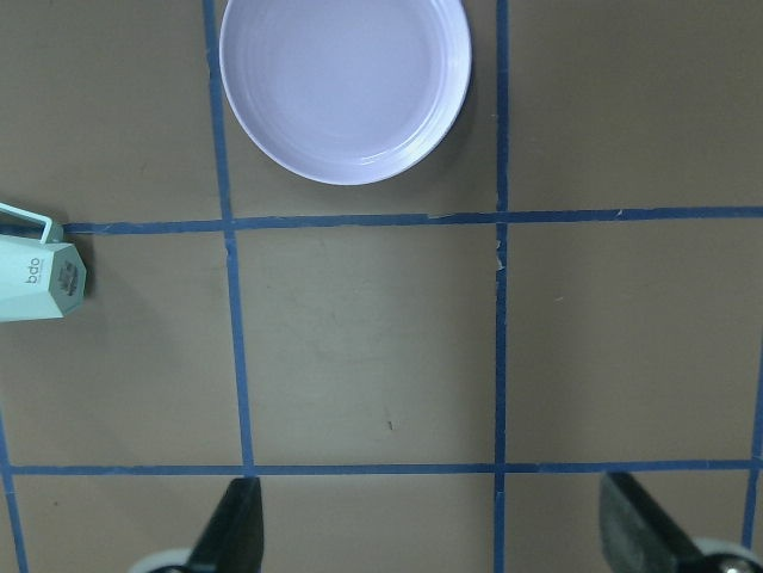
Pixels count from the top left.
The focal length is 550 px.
Query: How far away along the pointing direction is the plate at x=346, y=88 from the gripper fingertips (m)? Just the number.
Result: 0.328
Query: Please give the horizontal and the vertical move that line up the jaws with the plate. (Unit: m) Just the number. Count left and down as positive.
Result: [+0.047, -0.190]
